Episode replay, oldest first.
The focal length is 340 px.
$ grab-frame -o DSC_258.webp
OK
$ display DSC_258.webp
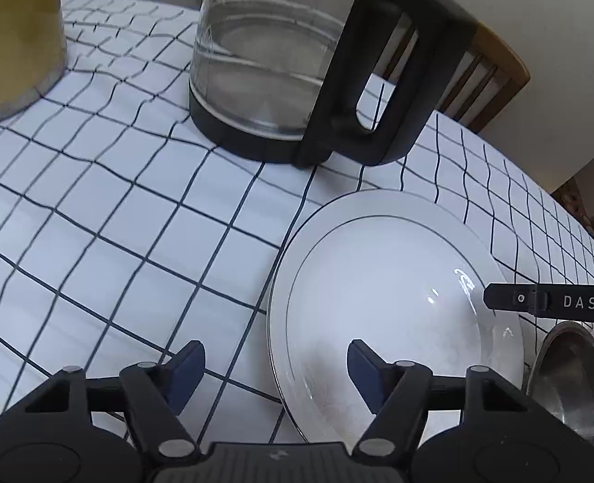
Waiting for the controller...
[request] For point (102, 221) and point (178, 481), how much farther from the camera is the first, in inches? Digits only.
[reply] 6
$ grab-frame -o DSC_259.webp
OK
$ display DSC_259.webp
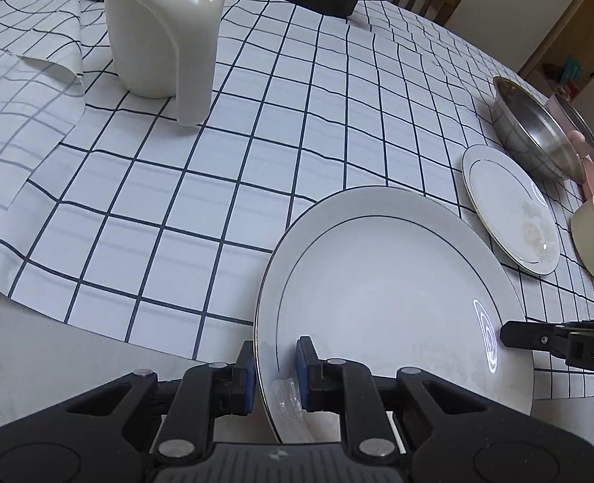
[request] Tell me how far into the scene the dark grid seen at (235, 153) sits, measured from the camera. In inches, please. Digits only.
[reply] 10
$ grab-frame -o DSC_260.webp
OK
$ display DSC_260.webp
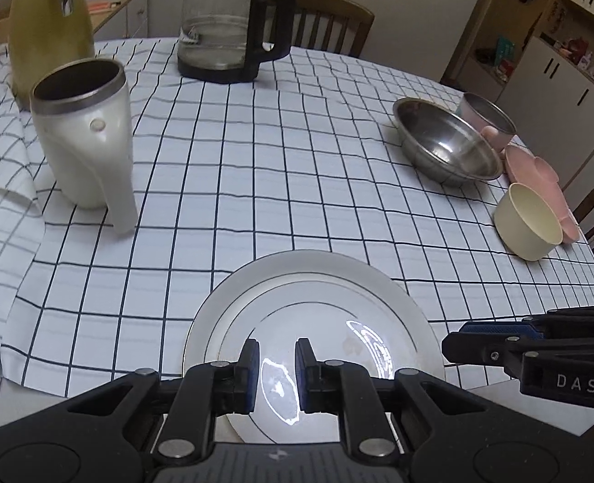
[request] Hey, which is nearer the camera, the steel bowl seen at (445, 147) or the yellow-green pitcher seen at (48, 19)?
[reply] yellow-green pitcher
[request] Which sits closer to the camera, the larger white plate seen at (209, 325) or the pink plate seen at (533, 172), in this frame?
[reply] larger white plate
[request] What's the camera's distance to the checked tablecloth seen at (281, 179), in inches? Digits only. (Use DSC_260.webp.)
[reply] 15
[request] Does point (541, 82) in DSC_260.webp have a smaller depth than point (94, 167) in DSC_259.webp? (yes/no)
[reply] No.
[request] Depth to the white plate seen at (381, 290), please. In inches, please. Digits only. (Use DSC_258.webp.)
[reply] 9
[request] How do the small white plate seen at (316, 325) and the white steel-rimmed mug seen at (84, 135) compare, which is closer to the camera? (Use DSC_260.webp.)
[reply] white steel-rimmed mug
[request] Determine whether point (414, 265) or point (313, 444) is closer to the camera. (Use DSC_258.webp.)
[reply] point (313, 444)
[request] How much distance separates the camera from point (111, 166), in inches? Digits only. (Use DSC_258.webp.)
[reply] 9
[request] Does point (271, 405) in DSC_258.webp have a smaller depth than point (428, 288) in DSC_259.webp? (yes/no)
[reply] Yes.
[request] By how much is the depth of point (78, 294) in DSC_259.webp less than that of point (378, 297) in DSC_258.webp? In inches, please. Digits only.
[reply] 2
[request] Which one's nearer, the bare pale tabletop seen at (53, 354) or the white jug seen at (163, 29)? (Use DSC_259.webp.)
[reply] bare pale tabletop
